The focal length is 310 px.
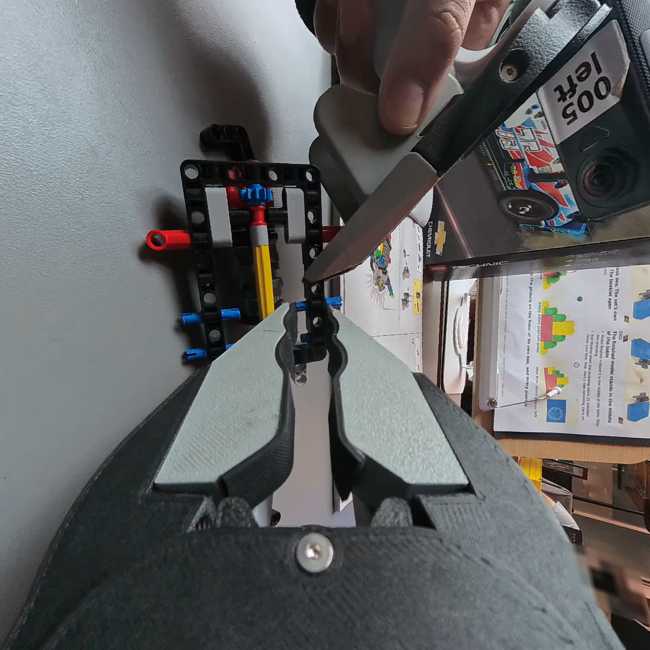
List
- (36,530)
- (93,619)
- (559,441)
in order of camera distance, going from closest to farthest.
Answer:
(93,619)
(36,530)
(559,441)

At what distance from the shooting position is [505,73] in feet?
0.38

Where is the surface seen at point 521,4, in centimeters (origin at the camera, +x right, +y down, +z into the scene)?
(9.5, -15.5, 16.2)

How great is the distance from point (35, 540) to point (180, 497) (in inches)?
3.10

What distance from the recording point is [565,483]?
251.4cm

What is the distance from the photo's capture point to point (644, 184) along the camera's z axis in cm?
15.2

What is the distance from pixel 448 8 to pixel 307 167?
6.7 cm

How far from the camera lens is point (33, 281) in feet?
0.31

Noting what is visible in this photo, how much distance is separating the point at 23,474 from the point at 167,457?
0.213ft

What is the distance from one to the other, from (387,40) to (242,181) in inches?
3.36

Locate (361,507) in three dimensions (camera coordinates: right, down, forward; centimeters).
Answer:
(3.1, 15.5, 25.7)

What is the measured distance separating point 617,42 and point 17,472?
27.6cm

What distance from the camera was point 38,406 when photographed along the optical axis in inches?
3.67

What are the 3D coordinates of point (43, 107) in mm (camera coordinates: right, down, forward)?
(-89, -68, 97)

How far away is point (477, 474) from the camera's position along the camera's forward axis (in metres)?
0.07

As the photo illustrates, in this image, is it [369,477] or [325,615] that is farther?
[369,477]

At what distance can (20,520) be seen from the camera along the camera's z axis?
8.8 cm

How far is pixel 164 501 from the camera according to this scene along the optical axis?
58 millimetres

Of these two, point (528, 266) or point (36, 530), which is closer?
point (36, 530)

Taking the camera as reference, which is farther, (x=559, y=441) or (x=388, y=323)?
(x=559, y=441)

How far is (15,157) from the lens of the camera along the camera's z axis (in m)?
0.09

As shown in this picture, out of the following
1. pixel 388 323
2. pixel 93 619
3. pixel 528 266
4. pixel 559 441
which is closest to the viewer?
pixel 93 619
